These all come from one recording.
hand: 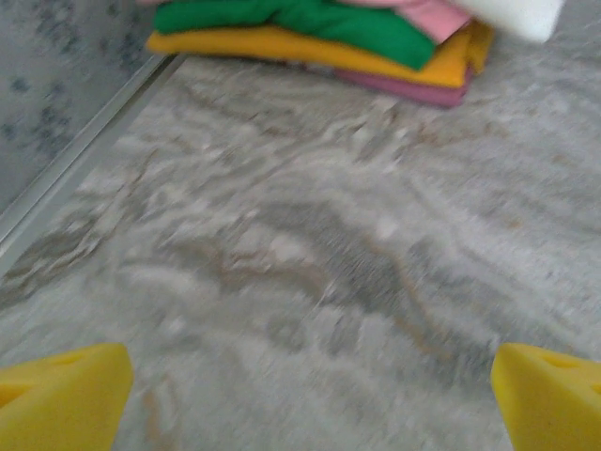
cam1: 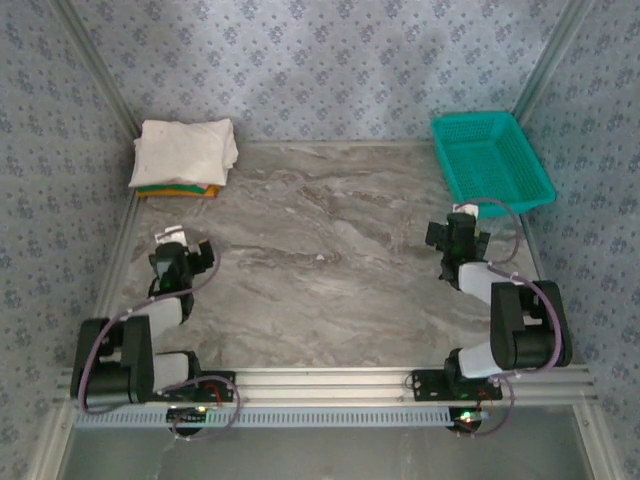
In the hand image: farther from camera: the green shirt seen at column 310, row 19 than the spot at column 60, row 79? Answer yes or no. no
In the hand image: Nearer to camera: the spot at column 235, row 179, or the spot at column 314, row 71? the spot at column 235, row 179
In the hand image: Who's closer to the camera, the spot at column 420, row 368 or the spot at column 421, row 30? the spot at column 420, row 368
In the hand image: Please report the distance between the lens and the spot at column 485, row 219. about 19.5 centimetres
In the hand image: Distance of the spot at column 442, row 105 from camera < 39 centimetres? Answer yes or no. yes
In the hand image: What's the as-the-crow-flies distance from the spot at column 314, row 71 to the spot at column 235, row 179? about 11.5 centimetres
